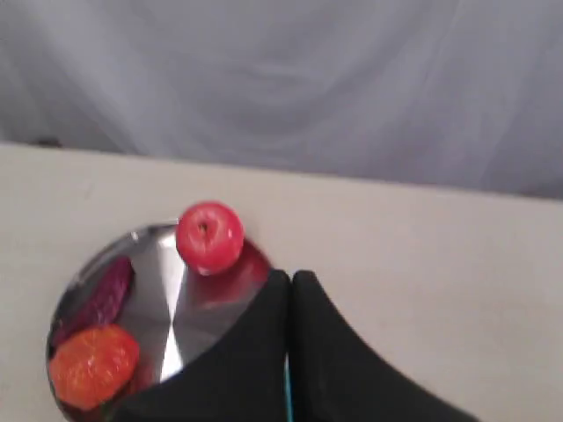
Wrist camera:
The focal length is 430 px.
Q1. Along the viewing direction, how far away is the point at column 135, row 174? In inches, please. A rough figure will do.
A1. 26 inches

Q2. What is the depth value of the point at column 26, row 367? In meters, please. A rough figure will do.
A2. 0.49 meters

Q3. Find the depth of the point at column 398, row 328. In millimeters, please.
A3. 522 millimeters

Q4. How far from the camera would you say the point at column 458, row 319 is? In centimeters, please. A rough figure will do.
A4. 53 centimeters

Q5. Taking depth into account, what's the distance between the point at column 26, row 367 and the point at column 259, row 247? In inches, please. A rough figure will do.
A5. 12 inches

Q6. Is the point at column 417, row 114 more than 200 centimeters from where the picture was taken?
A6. no

